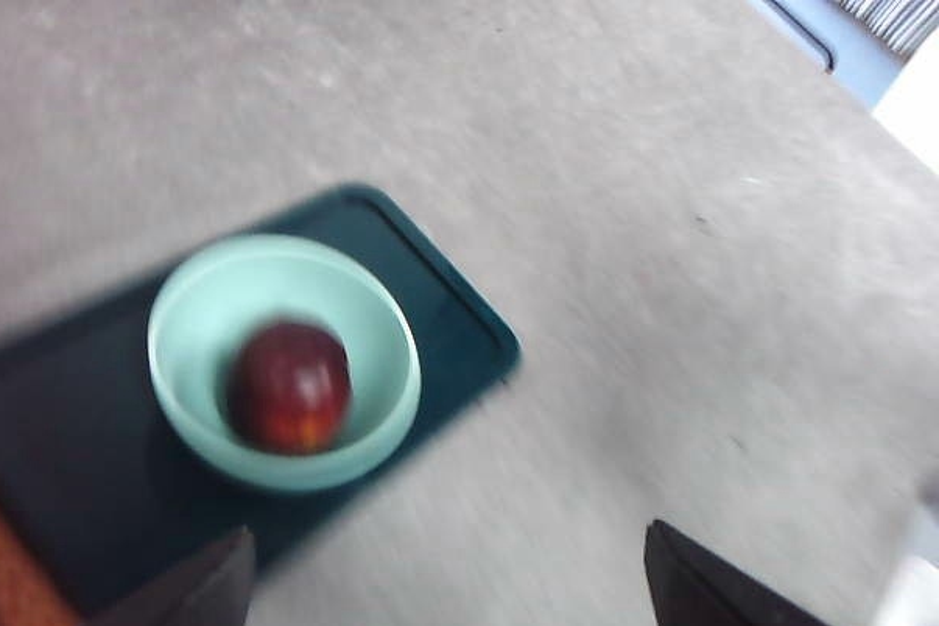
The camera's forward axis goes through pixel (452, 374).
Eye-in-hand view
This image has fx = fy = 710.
Report x, y, z in inches for the plum, relative to the camera, with axes x right, y down, z forward.
Answer:
(-2.9, 0.2, 12.5)
